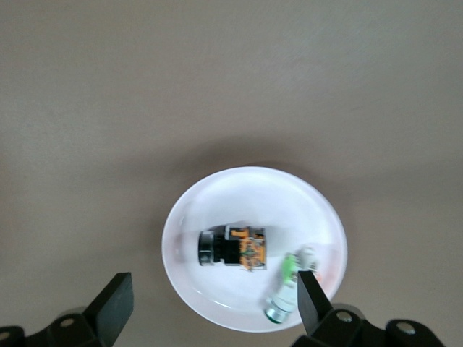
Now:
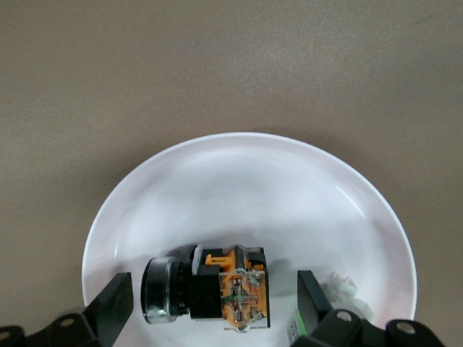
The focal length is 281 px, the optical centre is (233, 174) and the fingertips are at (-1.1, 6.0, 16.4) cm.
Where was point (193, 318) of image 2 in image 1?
[225, 263]
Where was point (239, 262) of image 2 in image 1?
[250, 234]
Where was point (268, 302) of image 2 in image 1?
[266, 256]
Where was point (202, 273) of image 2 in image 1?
[230, 239]
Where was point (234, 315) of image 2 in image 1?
[246, 262]
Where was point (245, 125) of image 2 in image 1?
[256, 159]
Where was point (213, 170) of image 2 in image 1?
[236, 184]
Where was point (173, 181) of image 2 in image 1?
[214, 189]
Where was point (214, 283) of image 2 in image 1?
[236, 245]
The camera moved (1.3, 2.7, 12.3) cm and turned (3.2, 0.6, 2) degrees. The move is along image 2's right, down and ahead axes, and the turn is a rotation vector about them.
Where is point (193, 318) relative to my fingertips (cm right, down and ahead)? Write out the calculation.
Same point in image 1: (225, 263)
Lens distortion: small
With the camera's turn undone = (225, 263) rotated by (-3.2, -0.6, -2) degrees = (225, 281)
Shift in y = 281 − 318 = -37 px
Pixels from centre = 281 − 174 = 107 px
Depth = (focal length × move down − pixels from centre × move ahead) ÷ shift = (281 × 2.7 − 107 × 12.3) ÷ (-37) = (758.7 − 1316.1) ÷ (-37) = -557.4 ÷ (-37) = 15.1 cm
Right of the camera = (x − centre x) × depth ÷ focal length = (193 − 233) × 15.1 ÷ 281 = -2.1 cm
Down from the camera = (y − centre y) × depth ÷ focal length = (318 − 174) × 15.1 ÷ 281 = 7.7 cm
Offset = (right, down, depth) − fingertips = (-2.1, 7.7, 15.1) − (-1.1, 6.0, 16.4) = (-1.0, 1.7, -1.3) cm
Would the fingertips close on that exact spot? maybe
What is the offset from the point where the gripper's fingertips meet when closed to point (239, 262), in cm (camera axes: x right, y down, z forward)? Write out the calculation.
Same point in image 1: (250, 234)
Lens distortion: small
With the camera's turn undone = (250, 234) rotated by (-3.2, -0.6, -2) degrees = (250, 250)
Shift in y = 250 − 262 = -12 px
Pixels from centre = 250 − 174 = 76 px
Depth = (focal length × move down − pixels from centre × move ahead) ÷ shift = (281 × 2.7 − 76 × 12.3) ÷ (-12) = (758.7 − 934.8) ÷ (-12) = -176.1 ÷ (-12) = 14.7 cm
Right of the camera = (x − centre x) × depth ÷ focal length = (239 − 233) × 14.7 ÷ 281 = 0.3 cm
Down from the camera = (y − centre y) × depth ÷ focal length = (262 − 174) × 14.7 ÷ 281 = 4.6 cm
Offset = (right, down, depth) − fingertips = (0.3, 4.6, 14.7) − (-1.1, 6.0, 16.4) = (1.4, -1.4, -1.7) cm
Would the fingertips close on that exact spot? maybe
